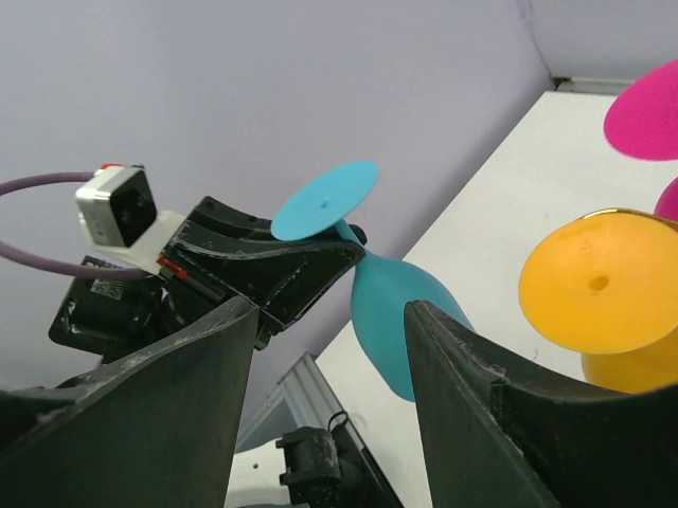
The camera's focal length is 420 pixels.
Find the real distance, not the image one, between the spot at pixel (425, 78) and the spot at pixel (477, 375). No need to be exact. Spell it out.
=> seventy-three centimetres
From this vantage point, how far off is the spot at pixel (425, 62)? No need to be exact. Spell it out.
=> seventy centimetres
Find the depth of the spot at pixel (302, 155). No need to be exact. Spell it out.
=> sixty-eight centimetres
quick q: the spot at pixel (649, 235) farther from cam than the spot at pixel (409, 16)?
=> no
